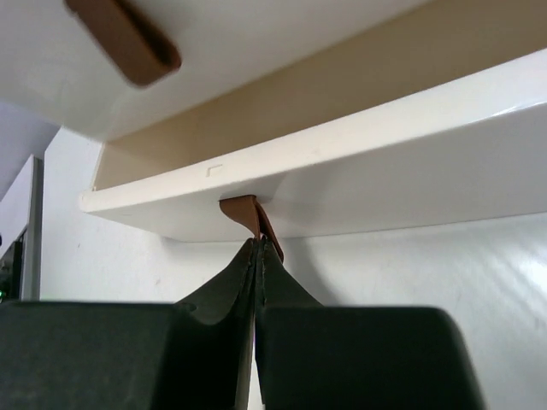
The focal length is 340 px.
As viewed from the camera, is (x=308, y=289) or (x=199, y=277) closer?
(x=308, y=289)

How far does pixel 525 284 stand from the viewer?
122 mm

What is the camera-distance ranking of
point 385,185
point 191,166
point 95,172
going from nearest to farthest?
point 385,185, point 191,166, point 95,172

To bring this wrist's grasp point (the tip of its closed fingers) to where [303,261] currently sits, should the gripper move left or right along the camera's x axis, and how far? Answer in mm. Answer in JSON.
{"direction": "right", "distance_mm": 23}

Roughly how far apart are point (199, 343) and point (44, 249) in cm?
49.8

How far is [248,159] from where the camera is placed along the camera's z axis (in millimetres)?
124

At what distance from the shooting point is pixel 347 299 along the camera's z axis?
0.162 metres

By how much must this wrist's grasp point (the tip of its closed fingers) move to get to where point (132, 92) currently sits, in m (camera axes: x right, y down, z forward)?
(-0.059, -0.070, 0.003)

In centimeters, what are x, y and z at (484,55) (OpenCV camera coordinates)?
(9.6, -7.1, 15.1)

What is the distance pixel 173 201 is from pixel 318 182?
0.236ft

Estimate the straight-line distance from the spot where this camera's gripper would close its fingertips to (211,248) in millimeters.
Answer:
93

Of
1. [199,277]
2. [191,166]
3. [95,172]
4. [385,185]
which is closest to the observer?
[385,185]

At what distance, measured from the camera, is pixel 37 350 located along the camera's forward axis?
31mm

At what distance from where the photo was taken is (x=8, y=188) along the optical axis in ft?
2.158

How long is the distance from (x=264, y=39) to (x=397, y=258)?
0.108m

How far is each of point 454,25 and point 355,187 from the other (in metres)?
0.110

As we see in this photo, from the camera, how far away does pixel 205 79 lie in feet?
0.440

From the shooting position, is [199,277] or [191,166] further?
[199,277]

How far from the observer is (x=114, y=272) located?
0.308 meters

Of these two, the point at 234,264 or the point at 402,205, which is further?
the point at 402,205

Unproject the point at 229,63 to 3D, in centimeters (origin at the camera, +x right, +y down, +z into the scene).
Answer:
(-1.6, -5.4, 12.3)

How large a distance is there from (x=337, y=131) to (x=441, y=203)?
0.054m

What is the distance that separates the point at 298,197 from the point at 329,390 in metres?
0.108

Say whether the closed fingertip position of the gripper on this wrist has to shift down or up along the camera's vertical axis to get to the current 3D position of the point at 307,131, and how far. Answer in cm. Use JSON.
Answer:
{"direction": "up", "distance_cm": 4.2}

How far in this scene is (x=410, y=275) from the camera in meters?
0.147

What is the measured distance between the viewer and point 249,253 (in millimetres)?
123

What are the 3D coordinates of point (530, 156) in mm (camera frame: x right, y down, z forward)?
(71, -15, 92)
